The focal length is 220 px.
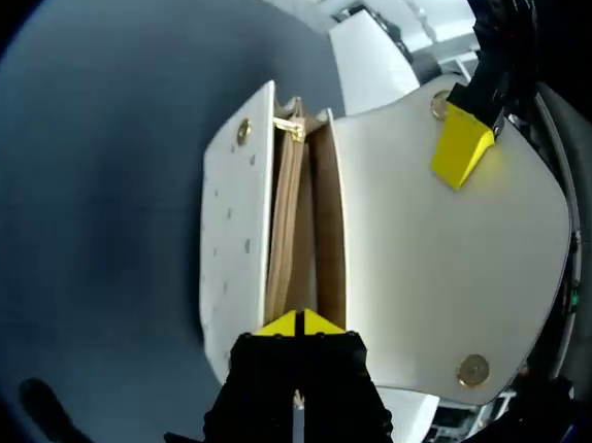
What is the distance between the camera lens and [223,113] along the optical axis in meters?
0.23

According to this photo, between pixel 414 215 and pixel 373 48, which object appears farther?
pixel 373 48

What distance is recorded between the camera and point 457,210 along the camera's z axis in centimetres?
9.4

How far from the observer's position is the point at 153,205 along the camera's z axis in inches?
6.78

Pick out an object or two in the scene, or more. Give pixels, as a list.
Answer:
- gold snaps (471,369)

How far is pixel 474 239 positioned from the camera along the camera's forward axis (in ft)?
0.28

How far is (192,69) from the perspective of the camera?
0.20 m

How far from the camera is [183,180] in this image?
19.5cm

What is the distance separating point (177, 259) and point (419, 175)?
0.676 feet

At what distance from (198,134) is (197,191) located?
65mm

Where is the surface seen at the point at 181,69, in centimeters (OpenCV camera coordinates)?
(-14.2, -19.0, 19.5)

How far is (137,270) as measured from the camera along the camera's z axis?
0.505ft

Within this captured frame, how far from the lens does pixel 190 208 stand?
19.8 centimetres

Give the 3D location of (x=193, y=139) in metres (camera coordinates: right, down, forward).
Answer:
(-0.110, -0.089, 0.206)

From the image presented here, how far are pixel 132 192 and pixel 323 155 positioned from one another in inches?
6.86

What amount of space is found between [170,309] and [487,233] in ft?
0.80

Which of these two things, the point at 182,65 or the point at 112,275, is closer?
the point at 112,275

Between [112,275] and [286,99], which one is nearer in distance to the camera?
[112,275]
